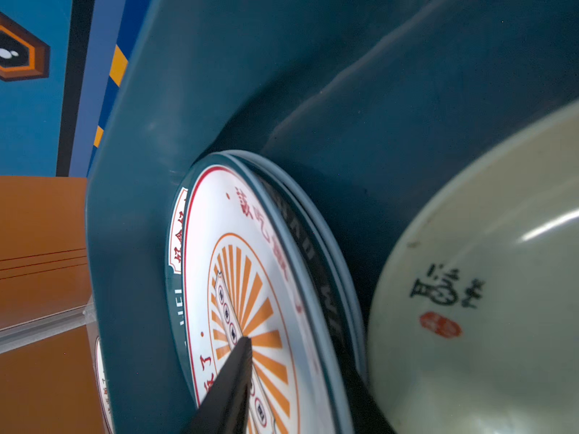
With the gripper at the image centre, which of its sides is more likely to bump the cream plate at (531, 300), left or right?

right

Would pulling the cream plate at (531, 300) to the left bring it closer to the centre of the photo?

yes

